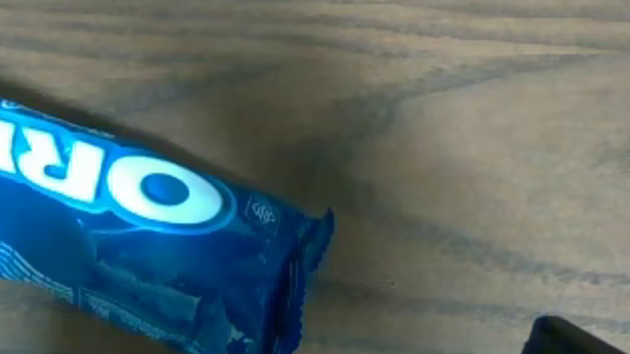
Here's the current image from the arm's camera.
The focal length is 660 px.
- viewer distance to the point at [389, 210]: 207 mm
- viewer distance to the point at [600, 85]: 227 mm
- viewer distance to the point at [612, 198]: 217 mm
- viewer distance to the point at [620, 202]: 217 mm
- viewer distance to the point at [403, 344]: 197 mm
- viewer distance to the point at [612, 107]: 226 mm
